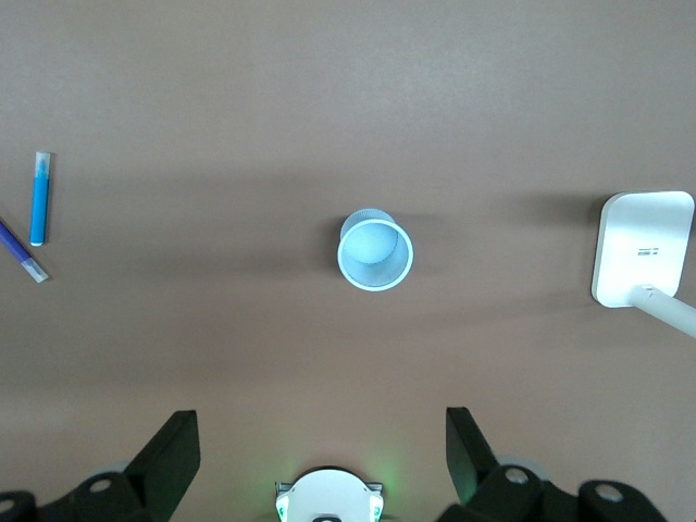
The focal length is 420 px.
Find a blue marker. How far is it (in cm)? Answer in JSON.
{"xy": [39, 207], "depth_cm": 56.5}
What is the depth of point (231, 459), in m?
0.72
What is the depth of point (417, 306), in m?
0.63
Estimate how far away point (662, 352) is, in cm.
66.1
